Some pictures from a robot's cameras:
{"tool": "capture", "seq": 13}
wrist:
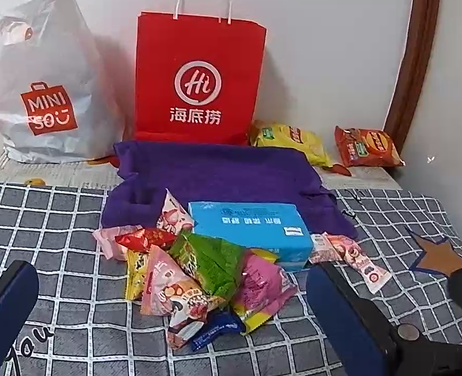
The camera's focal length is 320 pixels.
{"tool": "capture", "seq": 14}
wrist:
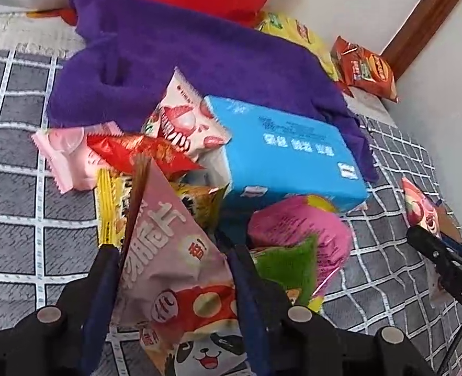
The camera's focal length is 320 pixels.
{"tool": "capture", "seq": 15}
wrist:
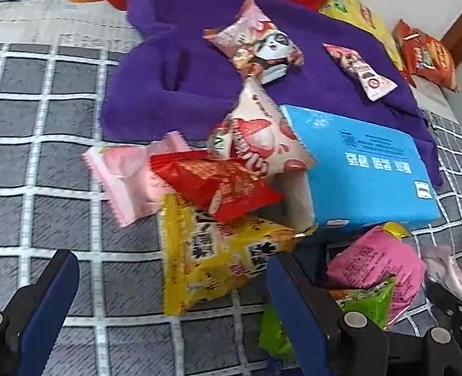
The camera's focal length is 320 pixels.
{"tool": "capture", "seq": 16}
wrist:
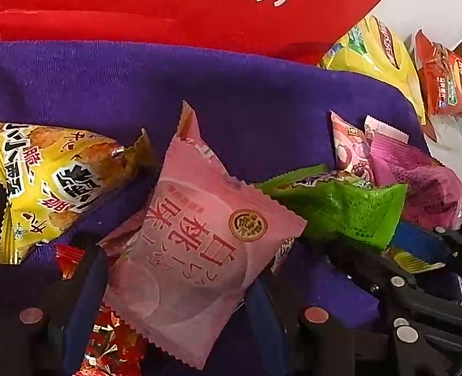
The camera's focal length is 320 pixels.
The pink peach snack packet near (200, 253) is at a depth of 0.106 meters.
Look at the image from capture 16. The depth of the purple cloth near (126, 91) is 0.166 meters.
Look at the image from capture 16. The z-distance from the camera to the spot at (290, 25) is 0.180 meters.
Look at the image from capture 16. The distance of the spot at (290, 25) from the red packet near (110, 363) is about 0.203 meters.
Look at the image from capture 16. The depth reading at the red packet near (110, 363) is 0.108 meters.
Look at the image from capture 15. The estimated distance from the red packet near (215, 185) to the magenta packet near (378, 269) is 0.114 meters.
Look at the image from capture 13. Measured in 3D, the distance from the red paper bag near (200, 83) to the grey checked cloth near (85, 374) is 0.491 meters.
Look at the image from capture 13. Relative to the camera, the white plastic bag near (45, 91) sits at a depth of 0.455 meters.
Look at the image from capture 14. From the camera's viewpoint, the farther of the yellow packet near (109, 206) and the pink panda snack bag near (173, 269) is the yellow packet.
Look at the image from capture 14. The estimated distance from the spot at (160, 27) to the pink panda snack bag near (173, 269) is 0.354 meters.
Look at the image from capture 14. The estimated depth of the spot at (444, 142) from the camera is 0.628 meters.
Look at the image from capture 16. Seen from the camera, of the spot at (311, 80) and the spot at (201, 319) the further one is the spot at (311, 80).
